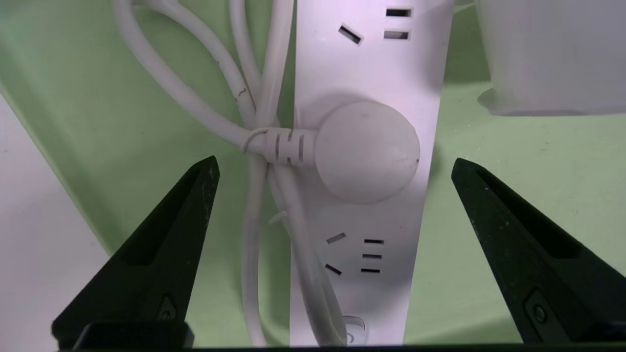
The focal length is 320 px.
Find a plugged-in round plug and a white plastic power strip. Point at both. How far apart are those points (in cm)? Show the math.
Plugged-in round plug: at (366, 141), depth ≈ 9.2 cm
White plastic power strip: at (372, 42), depth ≈ 9.8 cm
Gap in the image plane ≈ 3.2 cm
Depth gap = 9.8 − 9.2 = 0.6 cm
Straight-line distance = √(gap in the image plane² + depth gap²) = √(3.2² + 0.6²) = 3.3 cm
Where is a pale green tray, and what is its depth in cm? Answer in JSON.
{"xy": [120, 141], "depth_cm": 14.6}
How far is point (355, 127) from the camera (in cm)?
9.1
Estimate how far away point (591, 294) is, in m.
0.064
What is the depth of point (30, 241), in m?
0.167
